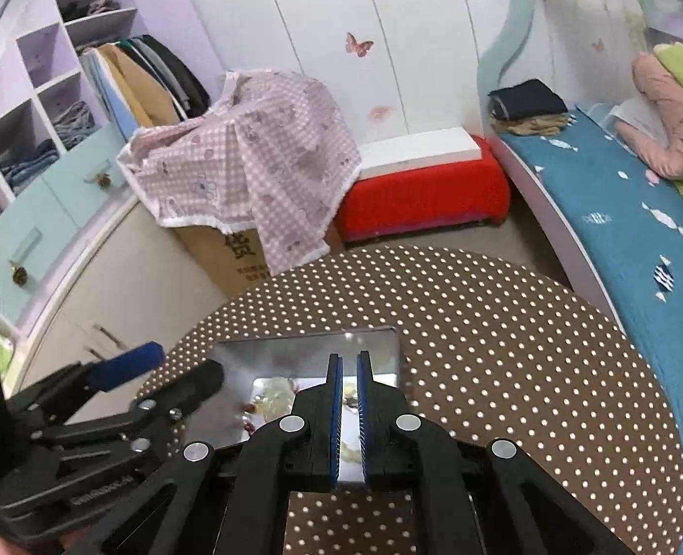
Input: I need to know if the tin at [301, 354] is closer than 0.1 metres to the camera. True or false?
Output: False.
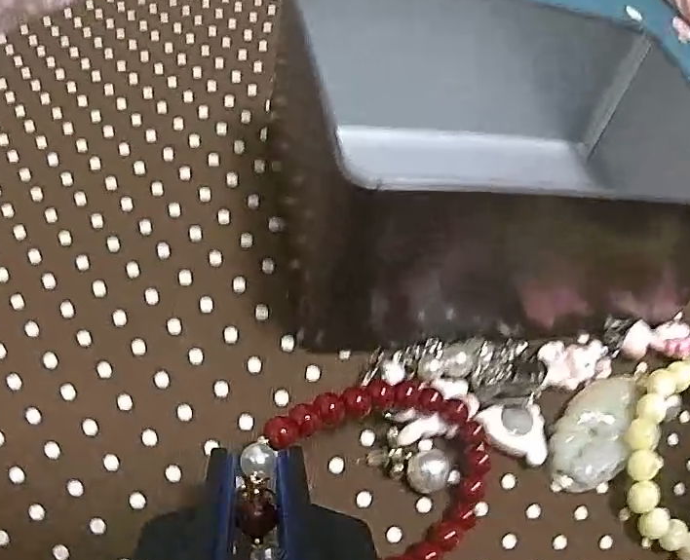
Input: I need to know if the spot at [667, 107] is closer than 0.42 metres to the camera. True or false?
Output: True.
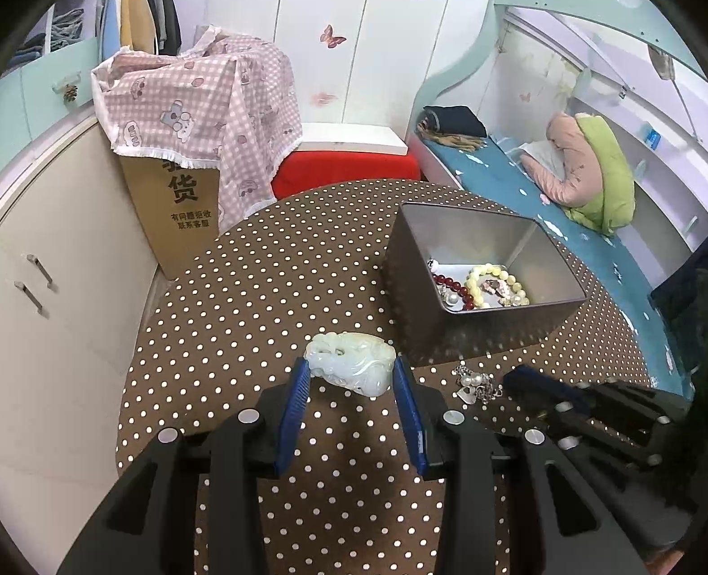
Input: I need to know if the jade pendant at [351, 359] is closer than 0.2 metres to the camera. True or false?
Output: True.
